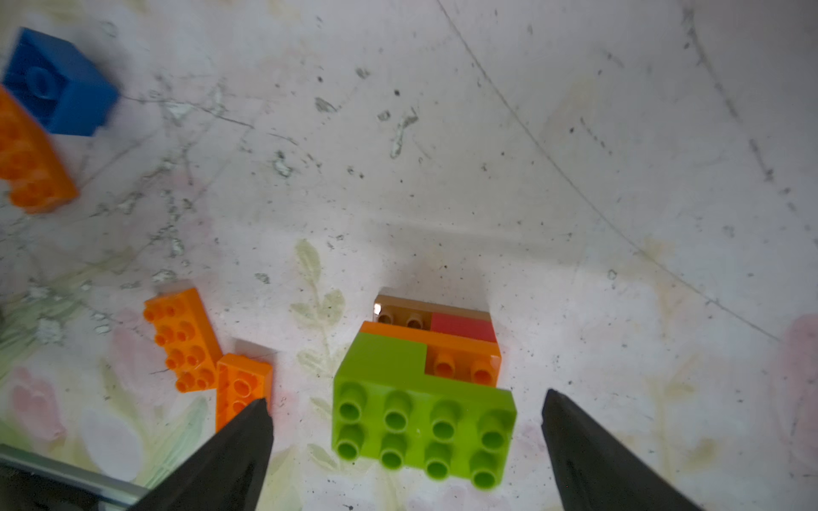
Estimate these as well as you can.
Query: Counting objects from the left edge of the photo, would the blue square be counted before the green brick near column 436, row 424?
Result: Yes.
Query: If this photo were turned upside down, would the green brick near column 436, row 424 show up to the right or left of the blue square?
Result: Left.
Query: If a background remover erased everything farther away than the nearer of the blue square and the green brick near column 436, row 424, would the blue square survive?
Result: No.
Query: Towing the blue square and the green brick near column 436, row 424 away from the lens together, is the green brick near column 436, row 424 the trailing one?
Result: Yes.
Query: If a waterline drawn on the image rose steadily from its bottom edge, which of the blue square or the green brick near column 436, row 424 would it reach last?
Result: The blue square.
